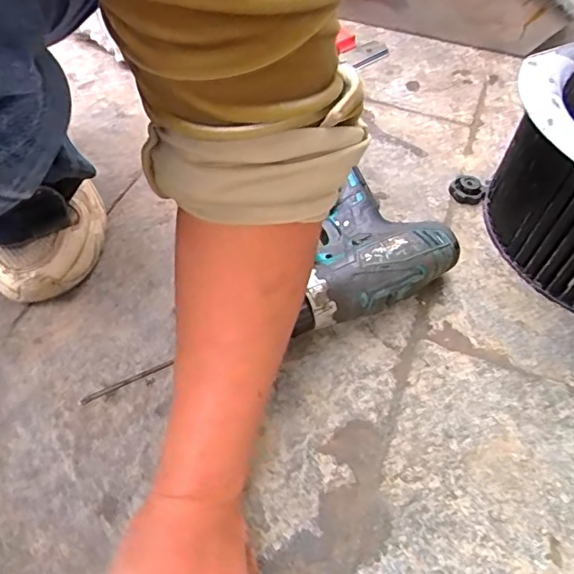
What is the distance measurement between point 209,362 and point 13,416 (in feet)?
0.60

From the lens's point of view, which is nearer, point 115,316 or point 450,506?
point 450,506

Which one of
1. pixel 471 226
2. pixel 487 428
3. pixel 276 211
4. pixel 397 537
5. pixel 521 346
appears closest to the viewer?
pixel 276 211

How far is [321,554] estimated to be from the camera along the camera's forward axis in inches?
12.86

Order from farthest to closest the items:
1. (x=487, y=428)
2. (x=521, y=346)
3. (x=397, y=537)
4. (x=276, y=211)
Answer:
(x=521, y=346) > (x=487, y=428) > (x=397, y=537) > (x=276, y=211)

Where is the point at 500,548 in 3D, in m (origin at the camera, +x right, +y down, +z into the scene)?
(0.141, 0.172, 0.333)

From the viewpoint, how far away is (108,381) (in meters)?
0.39

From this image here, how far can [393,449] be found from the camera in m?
0.37

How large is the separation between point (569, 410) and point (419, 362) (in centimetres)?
11.8

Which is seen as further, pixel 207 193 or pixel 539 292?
pixel 539 292

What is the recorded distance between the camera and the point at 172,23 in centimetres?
18.1

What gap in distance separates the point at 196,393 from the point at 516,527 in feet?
0.77

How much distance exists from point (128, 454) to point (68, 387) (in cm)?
7.2

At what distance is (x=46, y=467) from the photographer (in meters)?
0.35

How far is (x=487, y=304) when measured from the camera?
1.452ft

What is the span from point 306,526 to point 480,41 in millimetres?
661

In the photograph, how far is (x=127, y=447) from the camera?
0.36 metres

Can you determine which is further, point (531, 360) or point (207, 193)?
point (531, 360)

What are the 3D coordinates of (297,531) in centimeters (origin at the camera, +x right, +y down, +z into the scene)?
(0.7, 16.1, 33.4)

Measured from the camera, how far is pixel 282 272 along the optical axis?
276 mm

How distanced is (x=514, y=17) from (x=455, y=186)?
11.75 inches

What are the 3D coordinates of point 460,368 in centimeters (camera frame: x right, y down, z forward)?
(13.8, 6.5, 40.4)

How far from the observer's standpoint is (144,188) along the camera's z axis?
50.4cm
